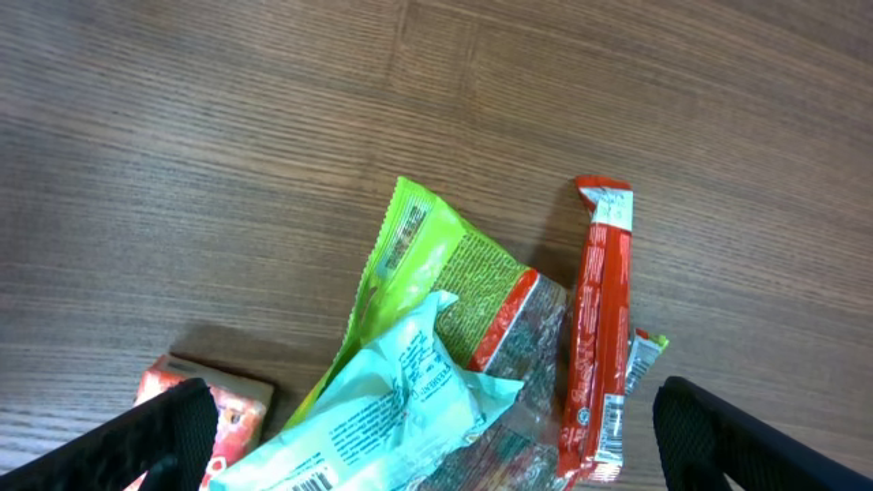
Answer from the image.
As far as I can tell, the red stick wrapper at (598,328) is 216 millimetres from the camera.
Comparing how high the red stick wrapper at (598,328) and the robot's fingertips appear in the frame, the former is higher.
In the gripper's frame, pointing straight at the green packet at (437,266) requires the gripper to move down.
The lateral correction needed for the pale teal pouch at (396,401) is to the left.
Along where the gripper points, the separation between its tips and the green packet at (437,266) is 115 millimetres.
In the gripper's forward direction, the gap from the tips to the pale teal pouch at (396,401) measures 63 millimetres.
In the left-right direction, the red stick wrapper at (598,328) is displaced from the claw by 79 millimetres to the right.
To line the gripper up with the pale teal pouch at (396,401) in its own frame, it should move 16 millimetres to the left and 63 millimetres down.
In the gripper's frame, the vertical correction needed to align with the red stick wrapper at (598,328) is 59 millimetres down.
